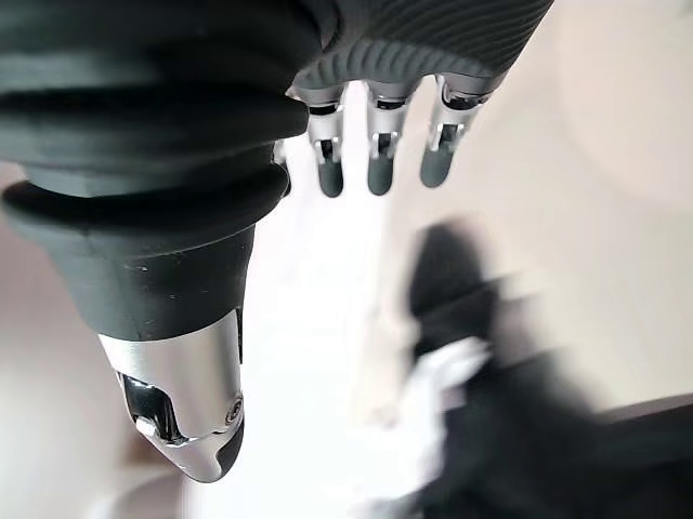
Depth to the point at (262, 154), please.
7 centimetres
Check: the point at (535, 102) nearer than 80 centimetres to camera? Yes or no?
Yes
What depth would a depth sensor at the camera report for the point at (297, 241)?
79 centimetres
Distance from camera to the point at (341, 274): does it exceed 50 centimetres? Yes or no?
Yes
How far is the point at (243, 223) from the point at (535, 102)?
40 centimetres
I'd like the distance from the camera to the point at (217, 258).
7 centimetres
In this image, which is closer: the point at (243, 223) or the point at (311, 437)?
The point at (243, 223)
